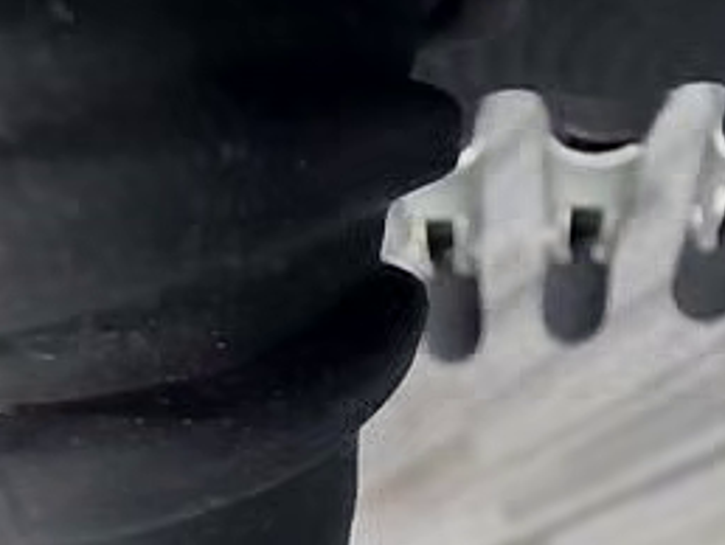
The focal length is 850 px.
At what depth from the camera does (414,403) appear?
34.53 inches

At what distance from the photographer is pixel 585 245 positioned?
6.56 inches

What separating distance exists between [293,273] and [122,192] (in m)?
0.01

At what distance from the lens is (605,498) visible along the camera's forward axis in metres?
0.70

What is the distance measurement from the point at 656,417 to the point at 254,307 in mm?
666

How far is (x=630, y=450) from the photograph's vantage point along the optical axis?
0.68 meters

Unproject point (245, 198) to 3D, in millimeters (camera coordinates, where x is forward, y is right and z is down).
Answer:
(52, -6, -4)

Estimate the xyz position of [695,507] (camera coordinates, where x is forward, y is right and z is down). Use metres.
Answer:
(0.639, 0.268, 0.188)

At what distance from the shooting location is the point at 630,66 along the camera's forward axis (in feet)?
0.28

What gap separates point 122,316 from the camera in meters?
0.05

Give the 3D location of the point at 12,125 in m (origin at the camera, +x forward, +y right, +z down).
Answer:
(0.048, -0.017, -0.007)

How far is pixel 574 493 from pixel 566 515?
0.083 feet

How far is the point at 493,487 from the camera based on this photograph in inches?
31.49

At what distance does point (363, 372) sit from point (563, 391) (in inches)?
27.60

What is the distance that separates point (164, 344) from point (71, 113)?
0.01 meters

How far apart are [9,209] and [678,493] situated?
686 mm

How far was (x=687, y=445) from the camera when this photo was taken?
2.111ft

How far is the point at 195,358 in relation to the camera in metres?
0.06
